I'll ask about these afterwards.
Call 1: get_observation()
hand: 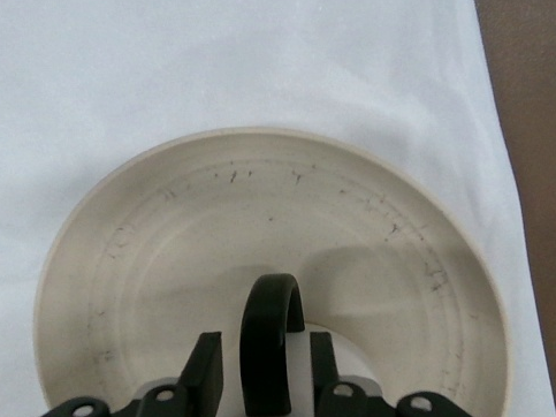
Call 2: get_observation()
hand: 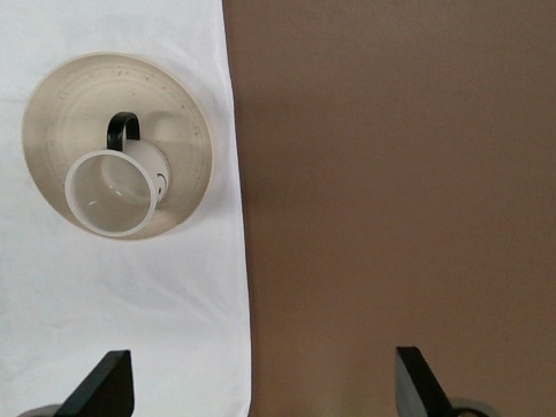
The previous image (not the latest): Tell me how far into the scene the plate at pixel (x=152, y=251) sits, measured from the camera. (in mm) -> 231 millimetres.
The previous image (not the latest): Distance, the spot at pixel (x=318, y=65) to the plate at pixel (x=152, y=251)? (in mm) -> 124 millimetres.
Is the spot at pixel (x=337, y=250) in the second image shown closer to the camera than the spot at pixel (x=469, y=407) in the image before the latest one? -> No.
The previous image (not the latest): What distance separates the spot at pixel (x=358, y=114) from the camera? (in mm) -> 206 millimetres.
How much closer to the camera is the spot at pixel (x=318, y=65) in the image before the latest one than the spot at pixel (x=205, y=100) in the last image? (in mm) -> 321 millimetres.
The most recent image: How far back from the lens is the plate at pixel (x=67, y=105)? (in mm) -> 531 millimetres.
